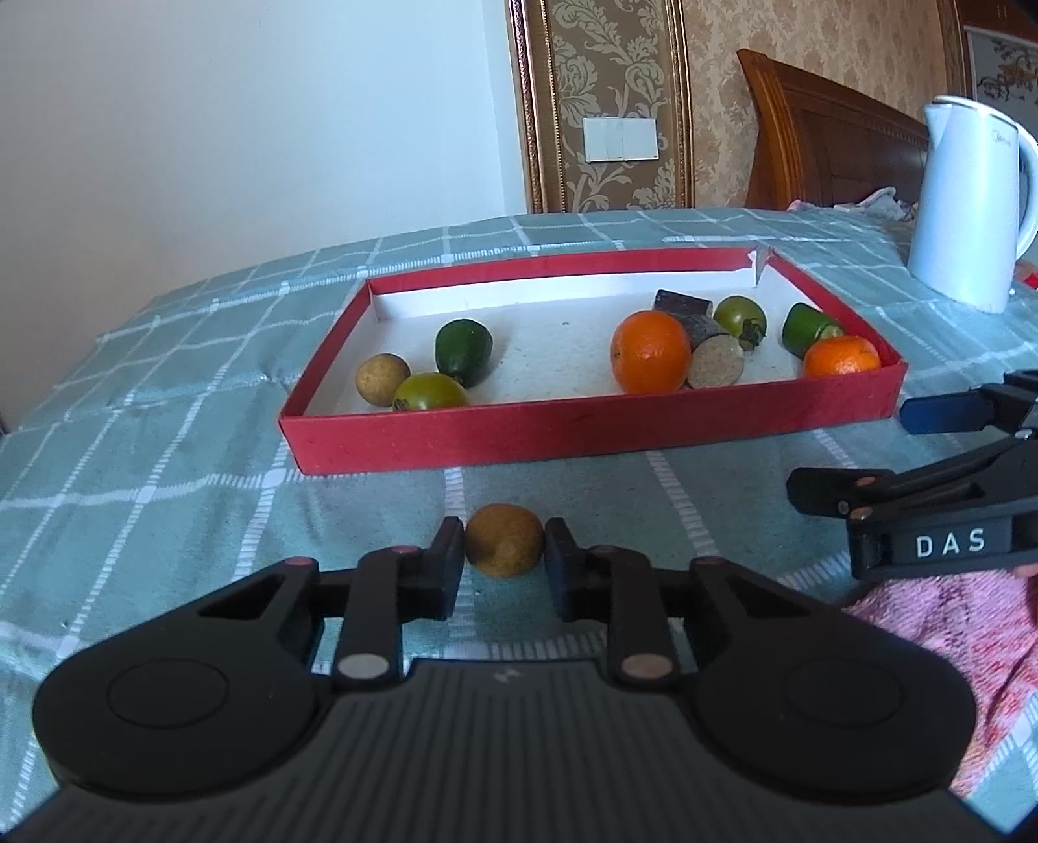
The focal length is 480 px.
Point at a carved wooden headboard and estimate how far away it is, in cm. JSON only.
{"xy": [830, 144], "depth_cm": 95.8}
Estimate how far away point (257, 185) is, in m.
0.698
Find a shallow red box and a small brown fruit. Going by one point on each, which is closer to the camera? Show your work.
Shallow red box: pixel (585, 288), depth ≈ 35.0 cm
Small brown fruit: pixel (503, 534), depth ≈ 14.6 cm
Comparison: 14.6 < 35.0
Answer: small brown fruit
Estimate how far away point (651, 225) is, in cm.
54.4
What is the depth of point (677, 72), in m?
0.783
